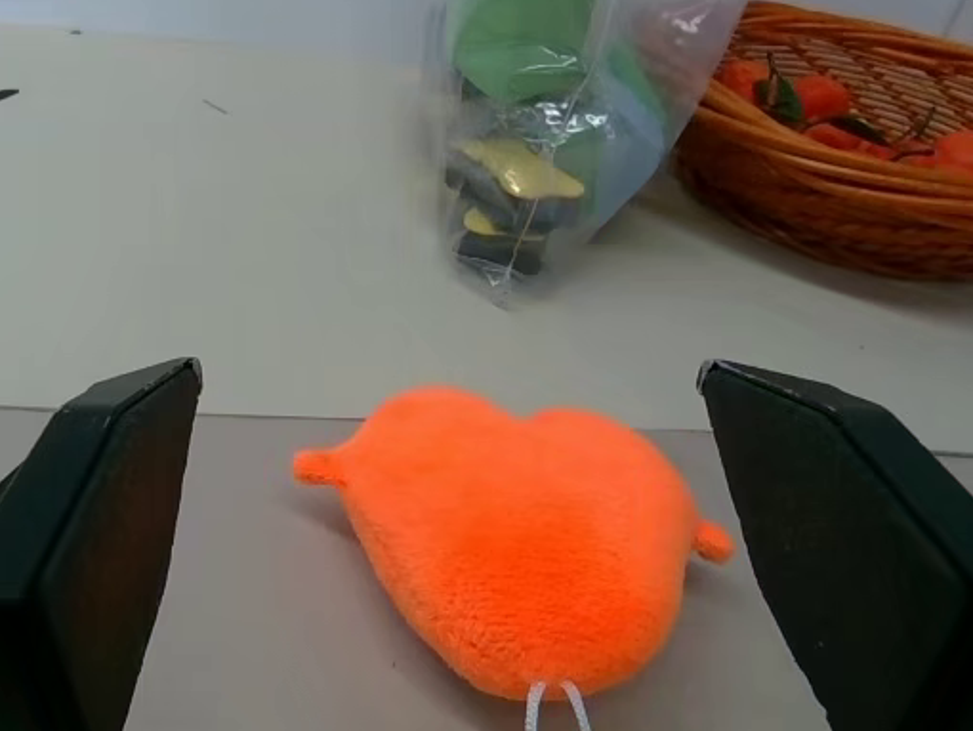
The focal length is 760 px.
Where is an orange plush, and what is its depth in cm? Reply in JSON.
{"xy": [521, 535], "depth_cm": 16.7}
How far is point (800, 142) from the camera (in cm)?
33.0
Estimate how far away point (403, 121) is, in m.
0.446
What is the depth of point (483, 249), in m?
0.327
